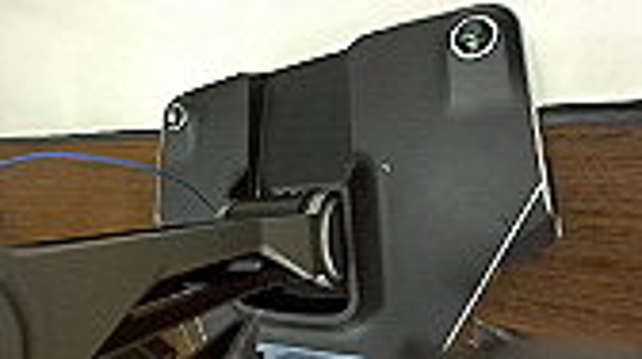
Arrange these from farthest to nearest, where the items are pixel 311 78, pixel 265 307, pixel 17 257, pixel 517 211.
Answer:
1. pixel 311 78
2. pixel 265 307
3. pixel 517 211
4. pixel 17 257

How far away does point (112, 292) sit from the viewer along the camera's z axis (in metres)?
0.203

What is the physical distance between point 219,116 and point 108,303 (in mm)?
476

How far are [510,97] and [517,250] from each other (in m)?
0.182

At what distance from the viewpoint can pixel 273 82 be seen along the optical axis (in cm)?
64.1

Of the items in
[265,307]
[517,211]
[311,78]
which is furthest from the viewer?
[311,78]

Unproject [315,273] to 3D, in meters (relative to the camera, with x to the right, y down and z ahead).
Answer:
(-0.006, 0.109, 0.401)

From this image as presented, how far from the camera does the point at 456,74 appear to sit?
0.441 metres

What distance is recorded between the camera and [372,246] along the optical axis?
0.450 metres

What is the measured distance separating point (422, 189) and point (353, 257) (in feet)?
0.406

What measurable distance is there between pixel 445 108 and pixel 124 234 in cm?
38.3

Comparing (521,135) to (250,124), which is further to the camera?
(250,124)

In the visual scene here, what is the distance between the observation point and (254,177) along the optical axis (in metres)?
0.594

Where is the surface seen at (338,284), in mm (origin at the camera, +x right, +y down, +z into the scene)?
(22, 130, 424)

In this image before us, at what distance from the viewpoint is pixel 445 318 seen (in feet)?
1.328

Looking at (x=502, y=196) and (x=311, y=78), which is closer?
(x=502, y=196)

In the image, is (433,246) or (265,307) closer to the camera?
(433,246)

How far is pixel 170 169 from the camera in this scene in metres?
0.674

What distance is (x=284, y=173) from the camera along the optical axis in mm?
583

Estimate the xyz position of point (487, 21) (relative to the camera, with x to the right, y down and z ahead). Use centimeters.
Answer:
(20.3, -19.4, 42.0)

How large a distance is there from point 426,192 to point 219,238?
266 millimetres

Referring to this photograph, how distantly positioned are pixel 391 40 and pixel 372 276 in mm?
325

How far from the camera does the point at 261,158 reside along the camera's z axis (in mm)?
608
